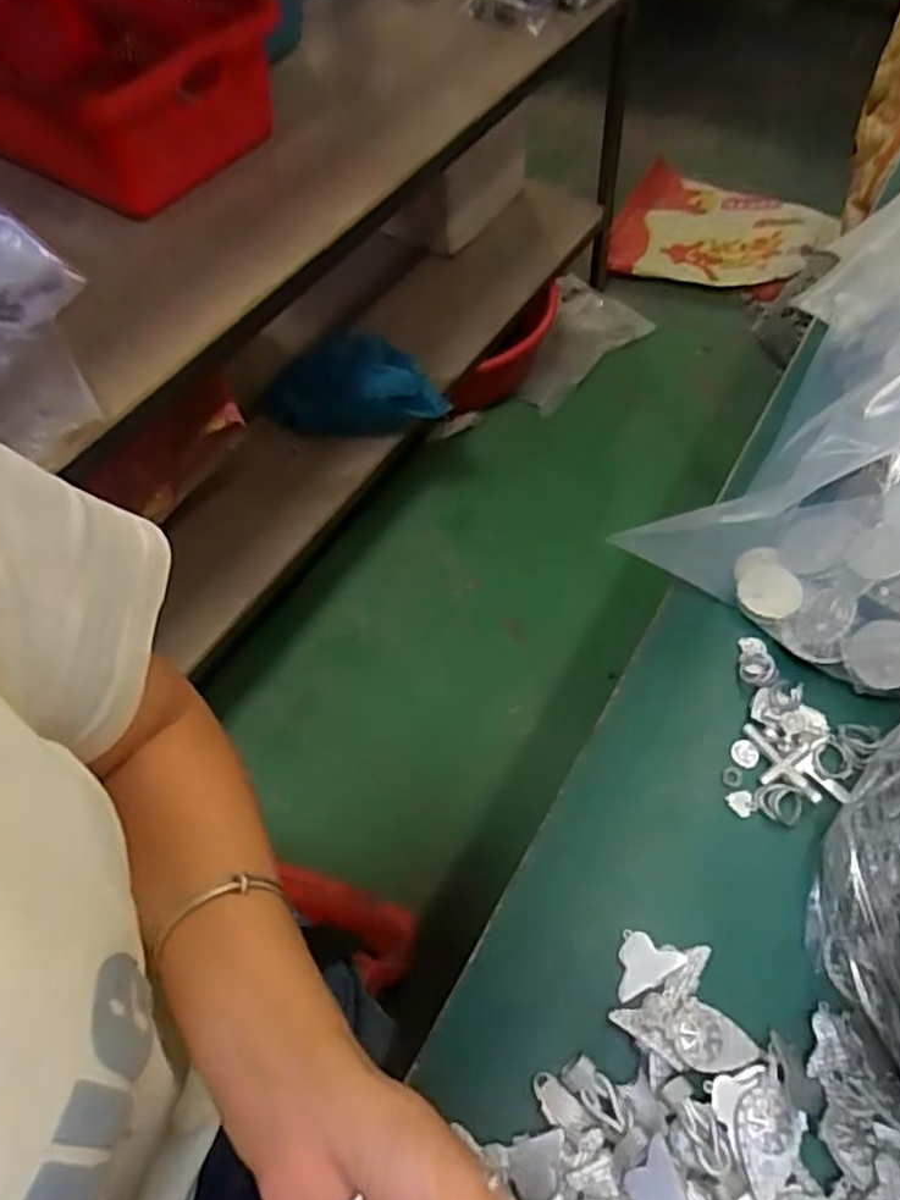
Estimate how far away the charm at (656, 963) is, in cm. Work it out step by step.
Edges: (630, 931), (630, 1002)
Actual size ≈ 3.5 cm
Size in pixels = 1002 - 931 = 71 px
Focal length ≈ 750 px
Depth = focal length * actual size / size in pixels = 750 * 3.5 / 71 = 37.0 cm
